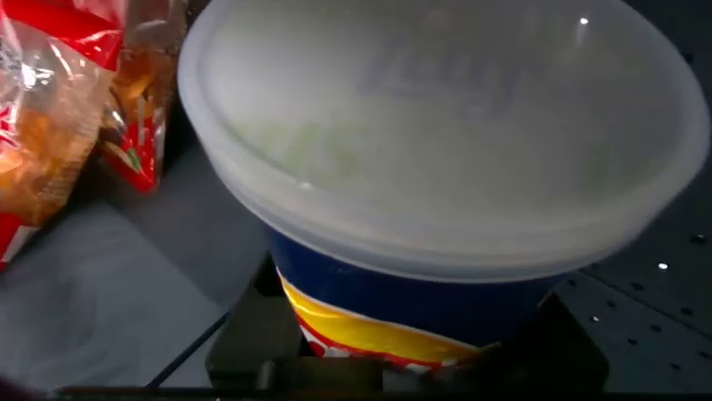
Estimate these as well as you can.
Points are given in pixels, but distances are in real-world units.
**Please compute the straight-line distance between point [208, 225] and point [126, 266].**
around 7.0 cm

**What's the depth of point [179, 295] in this frame?**
around 28.1 cm

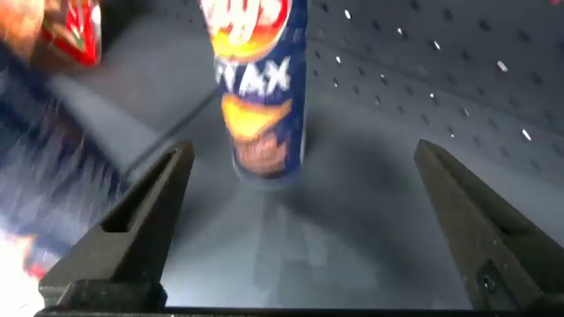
**Please compute the straight-line distance between point [174, 16] and point [191, 211].**
around 28.8 cm

**What's the depth of point [332, 254] in this frame?**
around 22.7 cm

